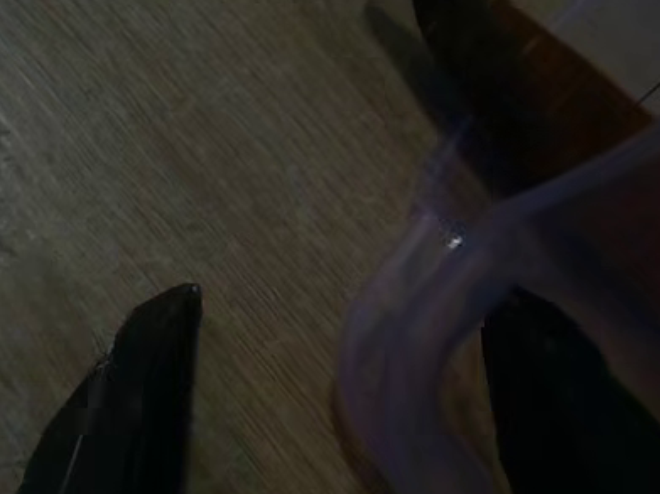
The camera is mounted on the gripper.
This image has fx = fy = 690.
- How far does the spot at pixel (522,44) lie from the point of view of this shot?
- 0.13 metres
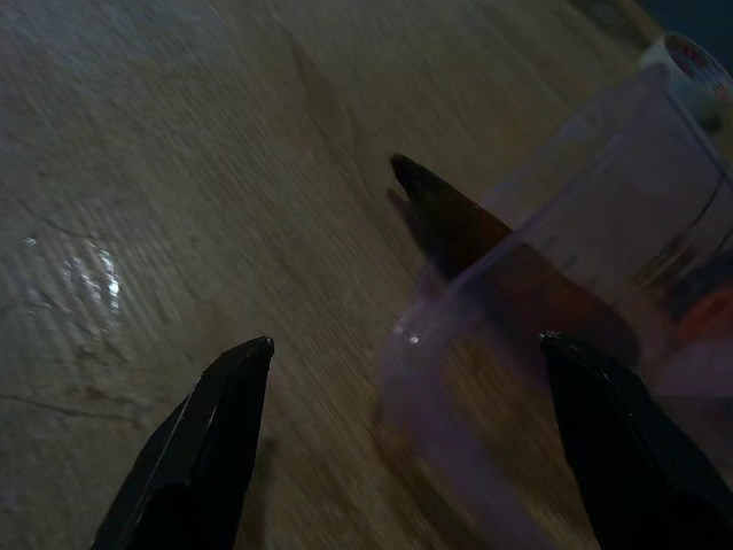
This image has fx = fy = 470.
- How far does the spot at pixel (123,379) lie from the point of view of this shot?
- 0.12 metres
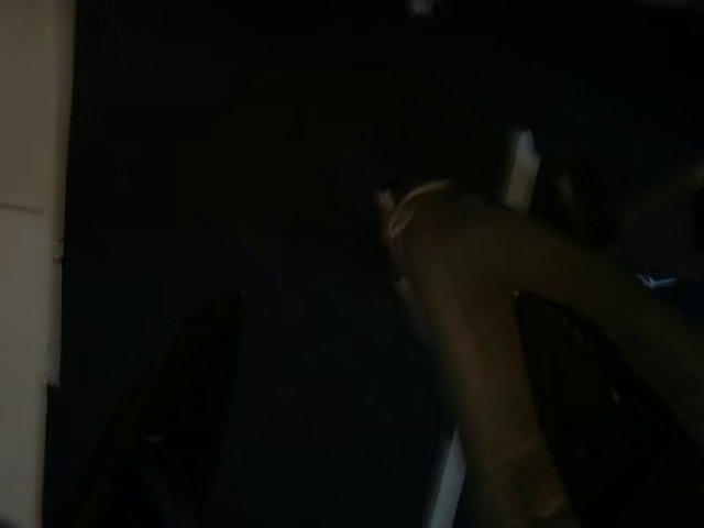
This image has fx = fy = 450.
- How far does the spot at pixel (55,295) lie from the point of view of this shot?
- 0.61 metres
